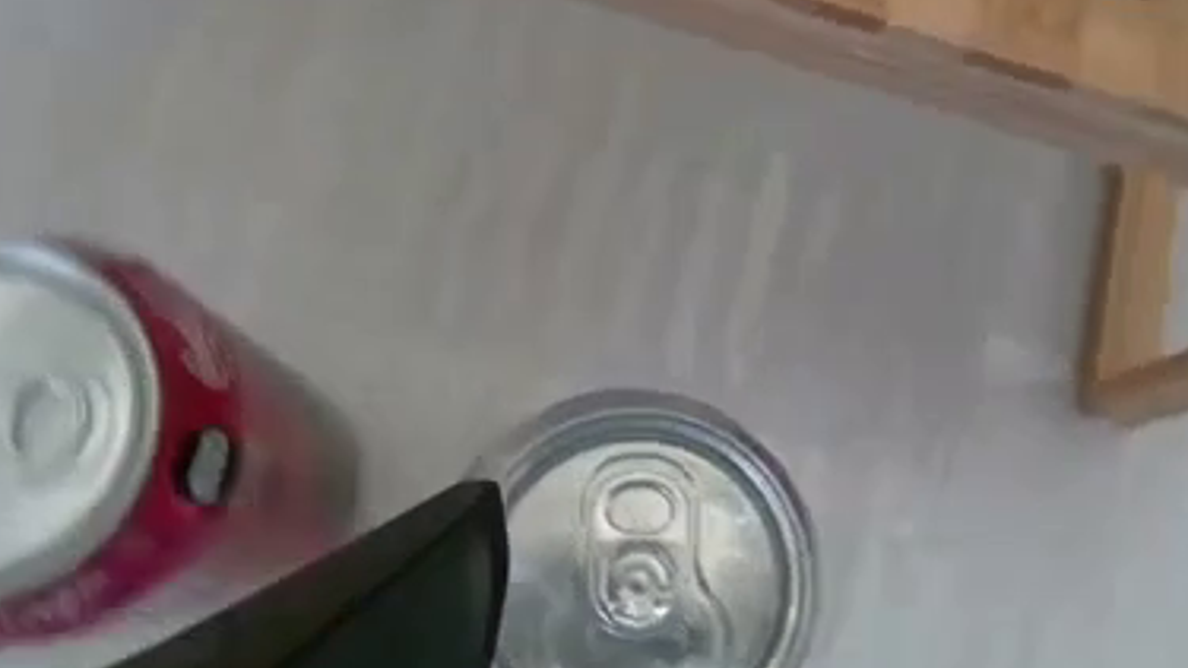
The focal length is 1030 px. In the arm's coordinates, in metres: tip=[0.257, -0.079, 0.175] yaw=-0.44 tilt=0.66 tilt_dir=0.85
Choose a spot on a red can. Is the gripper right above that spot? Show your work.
Red can: pixel (17, 441)
Spot straight below the gripper: (745, 571)
Offset right in the image ≈ -0.104 m
Offset up in the image ≈ 0.015 m
Image right, in the arm's axes = (cos(yaw), sin(yaw)) = (cos(-0.44), sin(-0.44)) = (0.905, -0.426)
Image up, in the arm's axes = (-sin(yaw), cos(yaw)) = (0.426, 0.905)
Move = offset right × image right + offset up × image up = -0.104 × (0.905, -0.426) + 0.015 × (0.426, 0.905) = (-0.088, 0.058) m
New position = tip + move = (0.257, -0.079) + (-0.088, 0.058) = (0.169, -0.021) m
Distance to move = √((-0.088)² + 0.058²) = 0.105 m
Lined up (within 0.02 m)? 0.105 ≥ 0.02, so no
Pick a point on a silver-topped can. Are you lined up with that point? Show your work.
Silver-topped can: pixel (644, 577)
Spot straight below the gripper: (745, 571)
Offset right in the image ≈ -0.016 m
Offset up in the image ≈ -0.001 m
Image right, in the arm's axes = (cos(yaw), sin(yaw)) = (cos(-0.44), sin(-0.44)) = (0.905, -0.426)
Image up, in the arm's axes = (-sin(yaw), cos(yaw)) = (0.426, 0.905)
Move = offset right × image right + offset up × image up = -0.016 × (0.905, -0.426) + (-0.001) × (0.426, 0.905) = (-0.015, 0.006) m
New position = tip + move = (0.257, -0.079) + (-0.015, 0.006) = (0.242, -0.073) m
Distance to move = √((-0.015)² + 0.006²) = 0.016 m
Lined up (within 0.02 m)? 0.016 < 0.02, so yes
